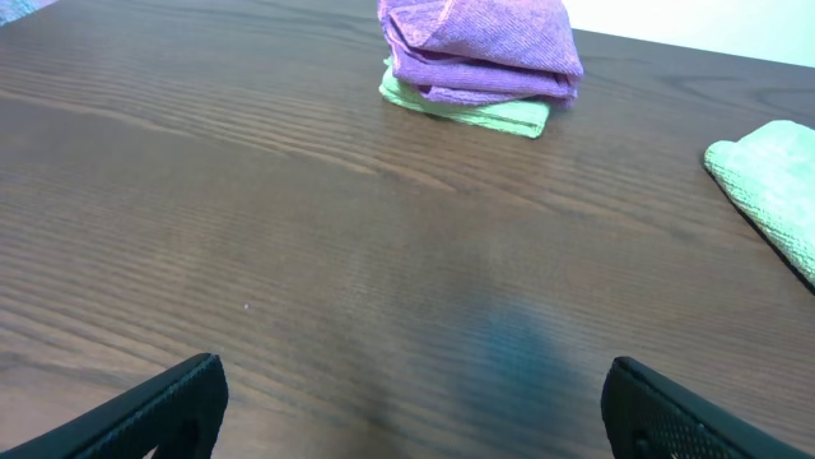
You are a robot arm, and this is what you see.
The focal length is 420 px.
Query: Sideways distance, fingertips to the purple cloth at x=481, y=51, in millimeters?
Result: right 53 millimeters
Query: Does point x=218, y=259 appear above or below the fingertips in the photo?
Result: above
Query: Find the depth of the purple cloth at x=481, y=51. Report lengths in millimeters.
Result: 304 millimeters
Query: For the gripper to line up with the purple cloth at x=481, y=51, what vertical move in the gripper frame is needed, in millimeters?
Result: up 56 millimeters
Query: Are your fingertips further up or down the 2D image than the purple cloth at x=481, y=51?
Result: down
